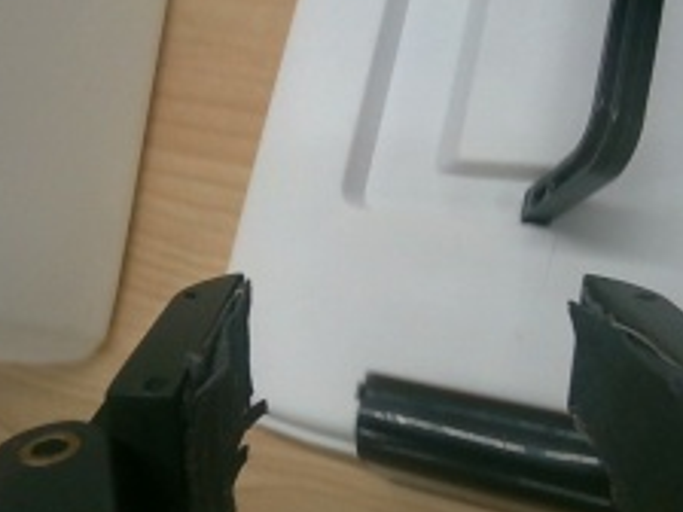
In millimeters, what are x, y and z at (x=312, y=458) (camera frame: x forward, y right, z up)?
(205, -9, -64)

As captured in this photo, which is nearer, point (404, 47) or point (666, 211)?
point (666, 211)

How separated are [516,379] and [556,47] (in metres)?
0.092

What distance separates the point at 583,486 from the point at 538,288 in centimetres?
4.7

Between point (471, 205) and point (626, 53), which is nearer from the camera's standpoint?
point (626, 53)

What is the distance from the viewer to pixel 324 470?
0.203 metres

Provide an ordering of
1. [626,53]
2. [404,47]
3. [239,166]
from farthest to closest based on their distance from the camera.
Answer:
1. [239,166]
2. [404,47]
3. [626,53]

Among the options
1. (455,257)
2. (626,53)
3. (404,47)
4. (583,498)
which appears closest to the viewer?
(626,53)

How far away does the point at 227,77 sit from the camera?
0.261 m

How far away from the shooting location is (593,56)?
17.6 centimetres

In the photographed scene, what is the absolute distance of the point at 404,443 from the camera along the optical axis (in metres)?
0.165

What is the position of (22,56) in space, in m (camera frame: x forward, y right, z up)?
(0.207, -0.097, 0.061)

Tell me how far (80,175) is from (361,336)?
11.9 cm

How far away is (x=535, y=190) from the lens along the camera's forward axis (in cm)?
16.4

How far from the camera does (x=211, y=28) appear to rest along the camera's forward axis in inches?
10.67

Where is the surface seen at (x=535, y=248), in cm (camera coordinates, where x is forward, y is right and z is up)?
(16.6, 4.9, 0.2)

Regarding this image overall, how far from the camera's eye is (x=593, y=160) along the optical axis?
0.130 m

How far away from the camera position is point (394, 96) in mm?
201

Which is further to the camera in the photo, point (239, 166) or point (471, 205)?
point (239, 166)

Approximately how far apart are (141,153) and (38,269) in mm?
71

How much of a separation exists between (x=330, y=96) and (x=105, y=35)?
0.095 meters

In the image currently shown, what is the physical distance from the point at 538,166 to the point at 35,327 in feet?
0.530

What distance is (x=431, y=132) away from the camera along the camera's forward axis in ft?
0.629
